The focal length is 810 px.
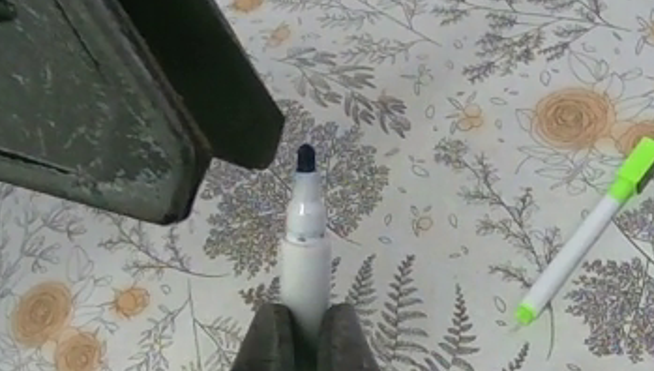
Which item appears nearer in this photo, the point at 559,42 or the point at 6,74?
the point at 6,74

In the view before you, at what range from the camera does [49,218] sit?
483mm

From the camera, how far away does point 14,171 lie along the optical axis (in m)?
0.118

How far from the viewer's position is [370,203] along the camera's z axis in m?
0.422

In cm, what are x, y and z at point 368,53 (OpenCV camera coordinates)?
(2.4, -7.7, 48.3)

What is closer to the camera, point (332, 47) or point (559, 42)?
point (559, 42)

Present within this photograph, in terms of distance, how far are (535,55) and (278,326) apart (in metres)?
0.354

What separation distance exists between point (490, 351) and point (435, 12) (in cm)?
21.7

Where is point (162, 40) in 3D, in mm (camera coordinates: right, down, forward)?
(-34, -30, 167)

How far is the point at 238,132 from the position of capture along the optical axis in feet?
0.559

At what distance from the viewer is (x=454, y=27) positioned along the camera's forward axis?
18.69 inches

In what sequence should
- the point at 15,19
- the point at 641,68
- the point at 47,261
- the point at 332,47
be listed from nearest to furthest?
the point at 15,19 → the point at 641,68 → the point at 47,261 → the point at 332,47

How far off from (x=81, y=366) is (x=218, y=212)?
0.109 meters

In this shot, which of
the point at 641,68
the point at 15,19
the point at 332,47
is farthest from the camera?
the point at 332,47

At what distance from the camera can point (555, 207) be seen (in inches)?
15.35

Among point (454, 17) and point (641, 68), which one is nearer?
point (641, 68)

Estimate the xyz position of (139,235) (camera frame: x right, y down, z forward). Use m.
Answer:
(-0.106, 0.028, 0.455)

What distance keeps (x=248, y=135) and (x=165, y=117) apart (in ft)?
0.181

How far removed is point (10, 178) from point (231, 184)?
1.110ft

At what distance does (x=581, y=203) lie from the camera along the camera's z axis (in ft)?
1.270

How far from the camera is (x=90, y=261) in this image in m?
0.455

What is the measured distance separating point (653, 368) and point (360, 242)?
148 mm

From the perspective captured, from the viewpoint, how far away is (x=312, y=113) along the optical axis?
18.46 inches
